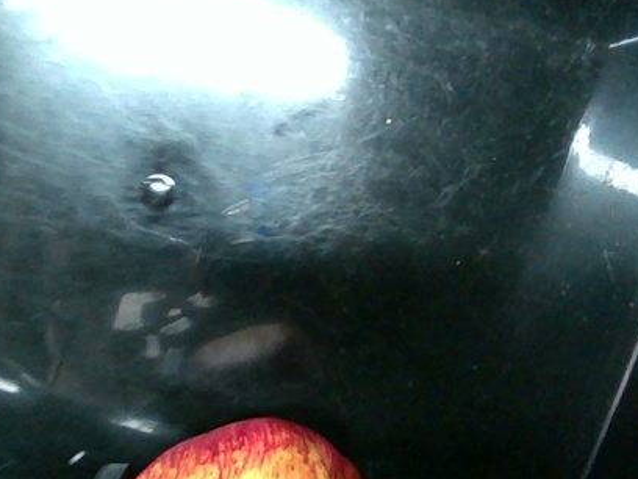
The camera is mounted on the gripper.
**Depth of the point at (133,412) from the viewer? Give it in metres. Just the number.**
0.174

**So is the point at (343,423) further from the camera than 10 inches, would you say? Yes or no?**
no

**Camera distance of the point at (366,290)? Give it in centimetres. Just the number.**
17.4

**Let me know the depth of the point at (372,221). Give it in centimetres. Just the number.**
17.1

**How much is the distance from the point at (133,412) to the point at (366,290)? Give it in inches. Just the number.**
3.0

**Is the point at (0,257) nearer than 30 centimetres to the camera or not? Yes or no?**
yes

